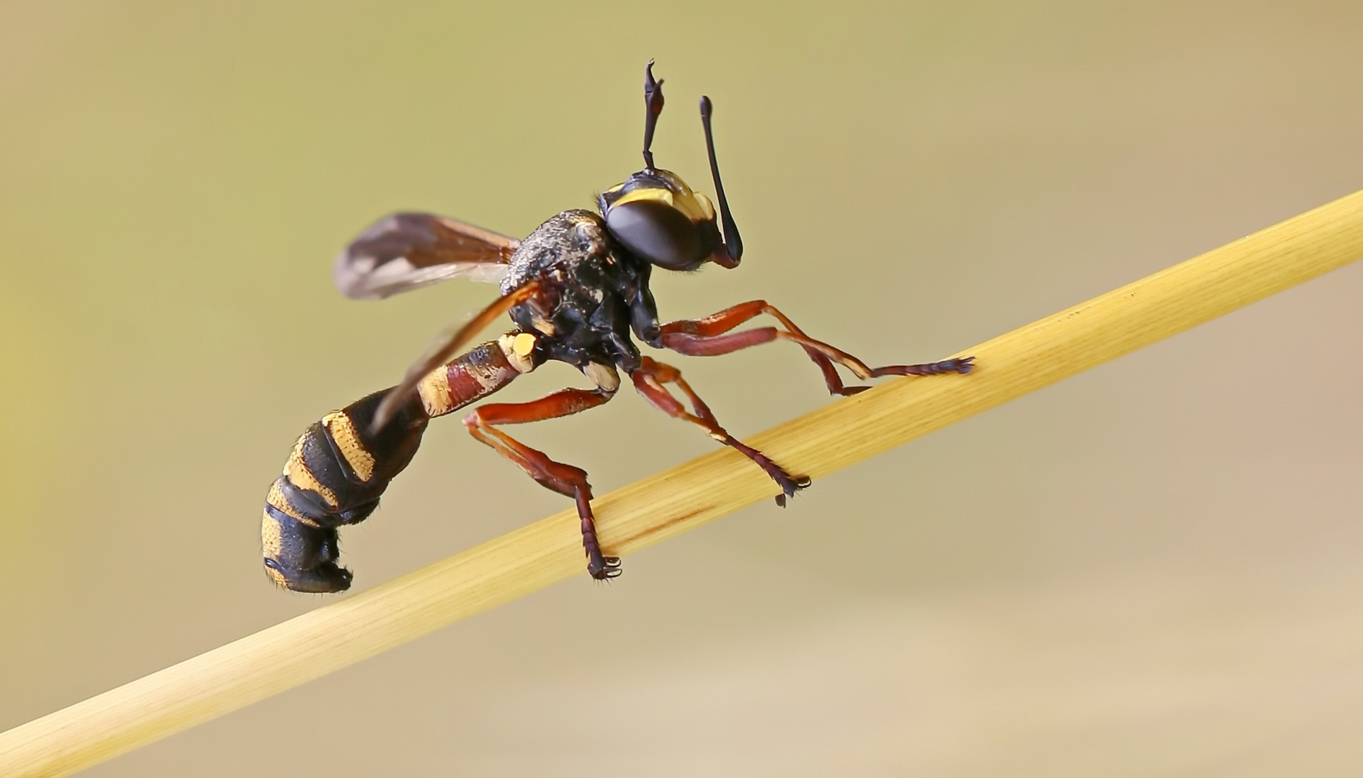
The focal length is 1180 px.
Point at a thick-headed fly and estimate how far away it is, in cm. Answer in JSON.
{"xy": [551, 323], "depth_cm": 2.5}
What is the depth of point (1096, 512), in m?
0.035
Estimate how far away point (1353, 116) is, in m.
0.035
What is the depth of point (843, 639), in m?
0.036
